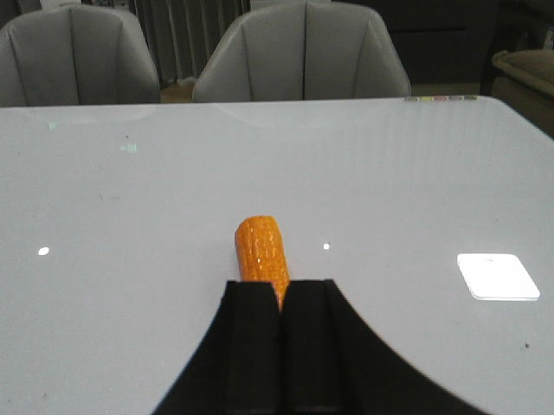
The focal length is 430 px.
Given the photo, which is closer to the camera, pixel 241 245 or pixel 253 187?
pixel 241 245

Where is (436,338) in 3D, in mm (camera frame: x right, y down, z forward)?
(122, 106, 324)

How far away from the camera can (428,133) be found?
68.5cm

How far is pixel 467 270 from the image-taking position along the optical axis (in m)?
0.389

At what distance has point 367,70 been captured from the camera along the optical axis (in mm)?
938

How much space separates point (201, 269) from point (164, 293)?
1.68 inches

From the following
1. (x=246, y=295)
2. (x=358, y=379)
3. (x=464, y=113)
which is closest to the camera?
(x=358, y=379)

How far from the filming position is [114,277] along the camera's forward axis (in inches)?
15.80

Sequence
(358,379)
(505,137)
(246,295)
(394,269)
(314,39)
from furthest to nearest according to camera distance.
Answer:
(314,39), (505,137), (394,269), (246,295), (358,379)

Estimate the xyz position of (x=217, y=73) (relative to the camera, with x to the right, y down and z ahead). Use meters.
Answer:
(-0.128, -0.281, 0.972)

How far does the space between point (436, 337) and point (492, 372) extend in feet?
0.139

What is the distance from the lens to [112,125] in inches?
30.67

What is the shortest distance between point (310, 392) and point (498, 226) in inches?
17.07

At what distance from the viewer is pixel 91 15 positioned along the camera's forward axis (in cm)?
112.1

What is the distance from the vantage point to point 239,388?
76mm

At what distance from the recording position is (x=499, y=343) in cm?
31.7

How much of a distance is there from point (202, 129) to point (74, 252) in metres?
0.363

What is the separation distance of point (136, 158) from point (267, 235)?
0.349 metres

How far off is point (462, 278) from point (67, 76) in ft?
3.728

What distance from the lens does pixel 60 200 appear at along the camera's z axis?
540 mm

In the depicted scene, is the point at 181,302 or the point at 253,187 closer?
the point at 181,302

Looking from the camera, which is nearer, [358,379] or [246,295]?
[358,379]

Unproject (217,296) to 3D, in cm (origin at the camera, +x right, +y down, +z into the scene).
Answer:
(-4.9, 8.7, 37.2)
